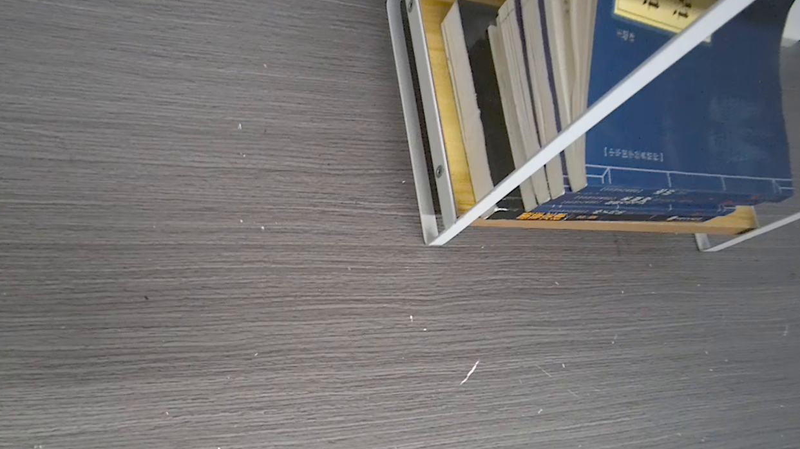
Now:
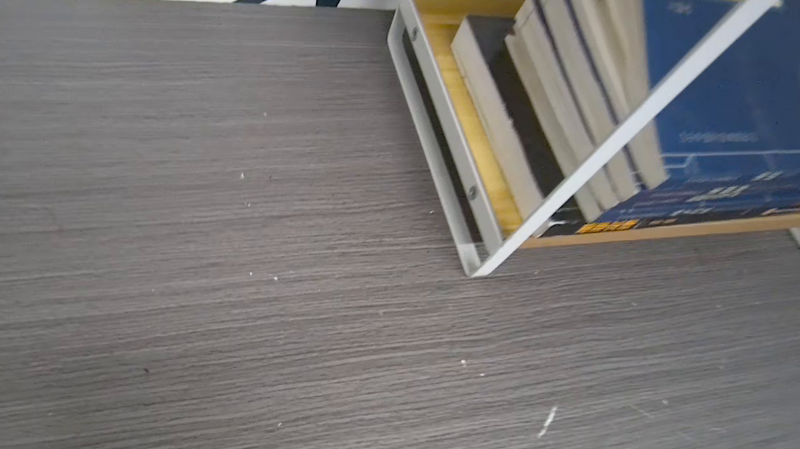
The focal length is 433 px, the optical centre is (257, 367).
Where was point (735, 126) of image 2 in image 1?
[650, 145]
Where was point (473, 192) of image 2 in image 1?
[439, 170]
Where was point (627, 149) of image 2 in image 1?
[563, 155]
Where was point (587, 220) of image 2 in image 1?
[525, 210]
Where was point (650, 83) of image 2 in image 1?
[589, 101]
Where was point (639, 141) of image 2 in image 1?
[572, 149]
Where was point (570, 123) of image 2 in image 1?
[525, 121]
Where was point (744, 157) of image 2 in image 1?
[649, 174]
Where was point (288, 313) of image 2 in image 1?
[271, 260]
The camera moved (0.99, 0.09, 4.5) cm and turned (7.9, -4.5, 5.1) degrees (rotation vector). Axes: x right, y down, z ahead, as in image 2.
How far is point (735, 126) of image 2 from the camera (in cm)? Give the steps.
In image 1: (650, 145)
Lens distortion: small, but non-square pixels can throw off triangulation
Depth by eye ≈ 21.7 cm
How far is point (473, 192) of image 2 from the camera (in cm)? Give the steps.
In image 1: (439, 170)
Lens distortion: small, but non-square pixels can throw off triangulation
Depth by eye ≈ 26.1 cm
